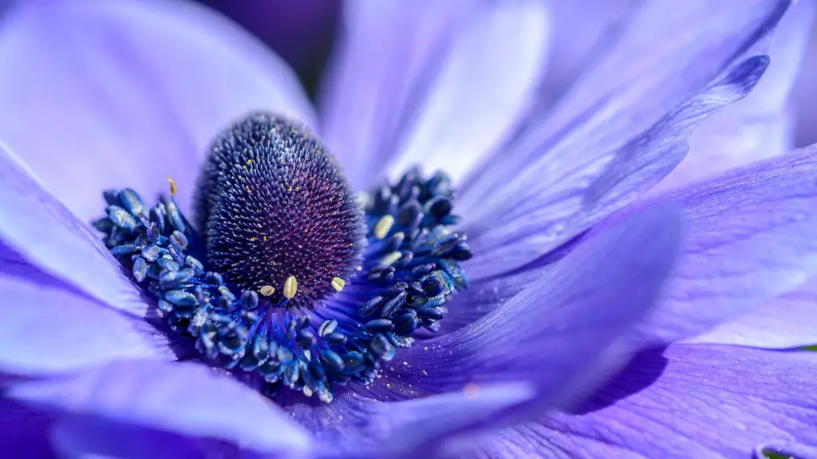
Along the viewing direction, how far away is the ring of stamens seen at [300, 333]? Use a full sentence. The z-distance from the camera to the ring of stamens seen at [300, 333] is 8.7 centimeters.
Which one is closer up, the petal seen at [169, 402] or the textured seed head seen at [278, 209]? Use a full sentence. The nearer to the camera, of the petal seen at [169, 402] and the textured seed head seen at [278, 209], is the petal.
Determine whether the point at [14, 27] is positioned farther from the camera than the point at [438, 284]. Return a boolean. True
